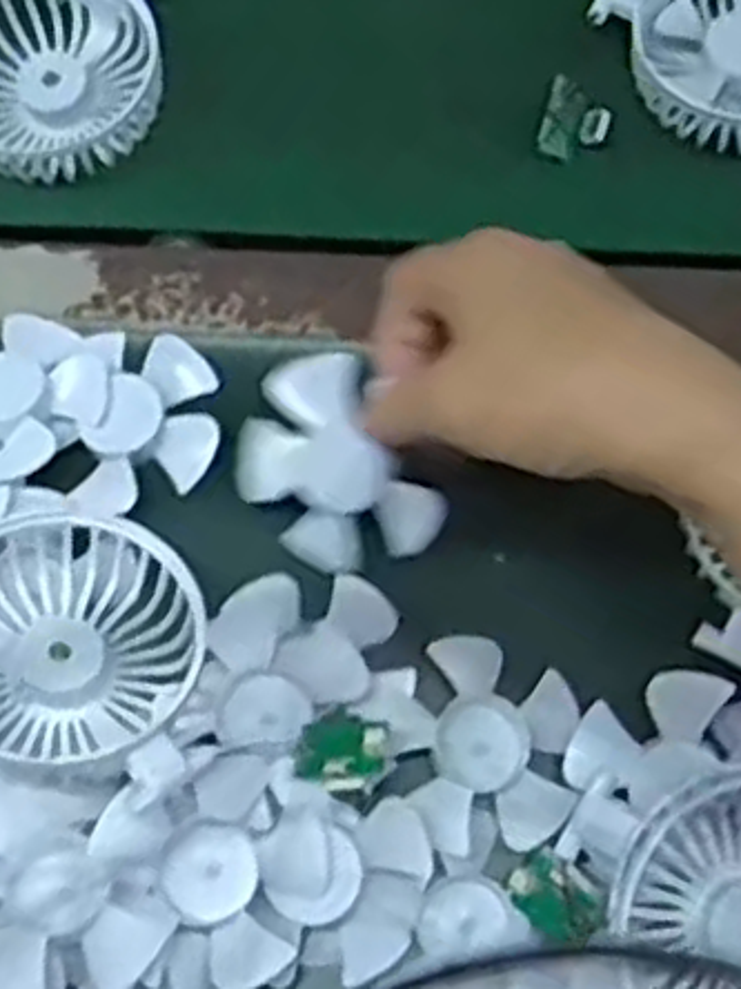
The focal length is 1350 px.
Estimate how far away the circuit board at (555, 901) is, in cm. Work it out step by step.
Endpoints: (519, 864), (592, 937)
Actual size ≈ 3.2 cm
Apparent size = √((592 − 519)² + (937 − 864)²) = 103 px
Depth = focal length × actual size ÷ apparent size = 1350 × 3.2 ÷ 103 = 41.9 cm
